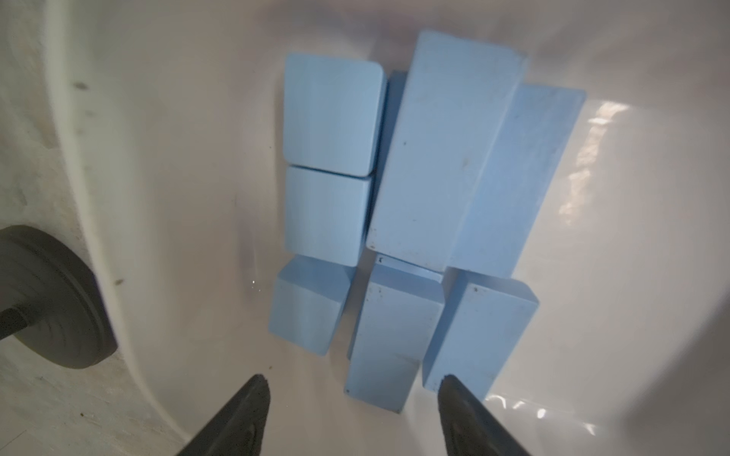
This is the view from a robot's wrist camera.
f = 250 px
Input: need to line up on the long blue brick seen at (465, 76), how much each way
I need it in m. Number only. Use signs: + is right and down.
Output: (+0.029, -0.094)
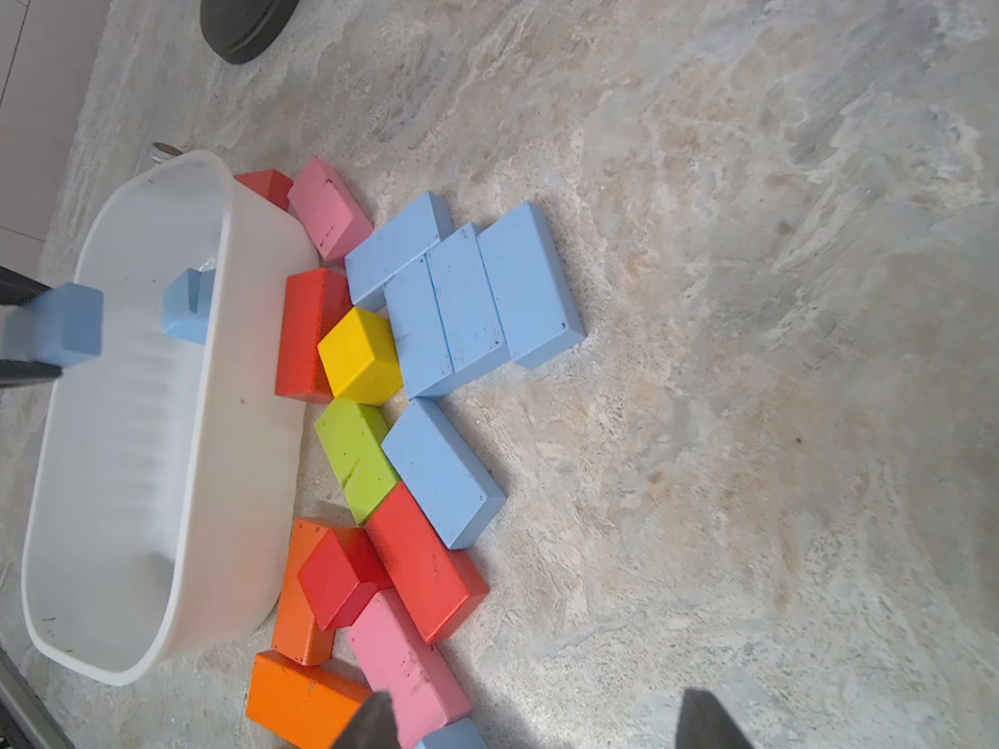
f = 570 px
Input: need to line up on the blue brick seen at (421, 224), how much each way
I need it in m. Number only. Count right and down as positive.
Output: (-0.059, -0.029)
